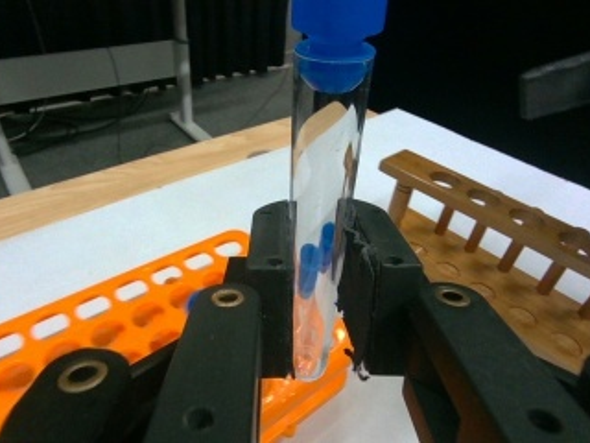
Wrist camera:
How far does point <443, 392> lie from the point of view of this shot?
Answer:
About 2.7 inches.
What's the 3D distance the orange rack @ <72, 323> to the wooden rack @ <524, 240>?
Answer:
About 10.5 inches.
Tell me: the orange rack @ <72, 323> or the wooden rack @ <524, 240>, which is nearer the camera?
Answer:
The orange rack.
Find the depth of point <271, 266>.
Answer:
About 3.0 inches.
Can you tell how far point <436, 131> is from the camera?
Answer:
About 22.8 inches.
From this vantage point, how far off is point <113, 242>?
Answer:
About 12.9 inches.
Which one's nearer, point <406, 71> or point <557, 185>?
Answer:
Point <557, 185>.
Guess how far point <572, 74> is from the lens.
Answer:
About 8.5 inches.
